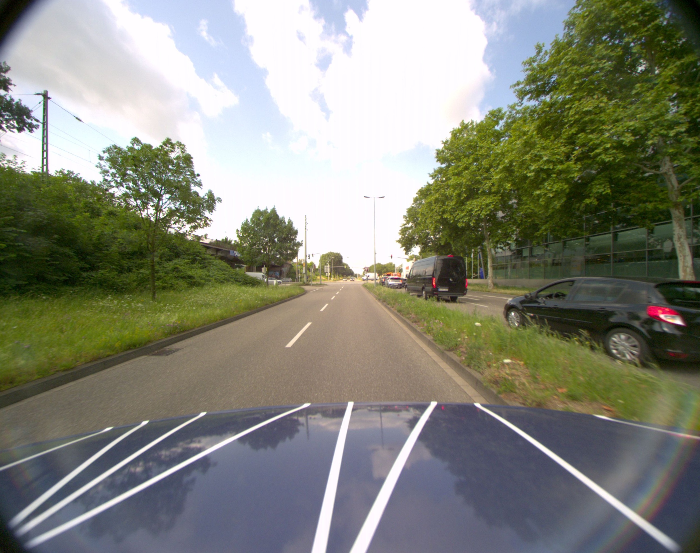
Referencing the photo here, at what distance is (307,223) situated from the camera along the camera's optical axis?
45.7 metres

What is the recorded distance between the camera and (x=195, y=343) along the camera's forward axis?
6.75 meters

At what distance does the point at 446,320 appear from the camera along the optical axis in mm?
6581

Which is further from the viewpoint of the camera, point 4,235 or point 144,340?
point 4,235

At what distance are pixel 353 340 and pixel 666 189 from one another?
16047 millimetres

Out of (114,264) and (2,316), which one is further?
(114,264)

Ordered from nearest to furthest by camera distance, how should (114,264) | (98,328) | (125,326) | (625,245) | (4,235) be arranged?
(98,328), (125,326), (4,235), (114,264), (625,245)

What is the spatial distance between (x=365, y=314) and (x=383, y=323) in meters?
2.23

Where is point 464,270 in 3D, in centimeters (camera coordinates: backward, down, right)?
(-1092, -41, 501)

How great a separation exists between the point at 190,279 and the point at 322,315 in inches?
446

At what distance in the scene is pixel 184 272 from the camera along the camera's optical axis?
1684 centimetres

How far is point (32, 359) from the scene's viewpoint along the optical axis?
4.39 meters

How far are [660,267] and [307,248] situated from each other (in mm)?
48897

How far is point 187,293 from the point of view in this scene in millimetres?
14962

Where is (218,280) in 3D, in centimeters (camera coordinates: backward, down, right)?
(-2063, 7, -1116)

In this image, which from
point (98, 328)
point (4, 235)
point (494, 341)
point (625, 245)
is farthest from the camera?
point (625, 245)

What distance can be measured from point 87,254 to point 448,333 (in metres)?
16.9

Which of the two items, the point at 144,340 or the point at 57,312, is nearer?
the point at 144,340

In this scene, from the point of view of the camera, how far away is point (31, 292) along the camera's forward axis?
28.7ft

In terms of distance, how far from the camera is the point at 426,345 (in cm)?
561

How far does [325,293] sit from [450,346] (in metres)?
20.5

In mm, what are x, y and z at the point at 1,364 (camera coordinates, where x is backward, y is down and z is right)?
(-3849, 1342, -5477)

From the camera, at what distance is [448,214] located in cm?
2348
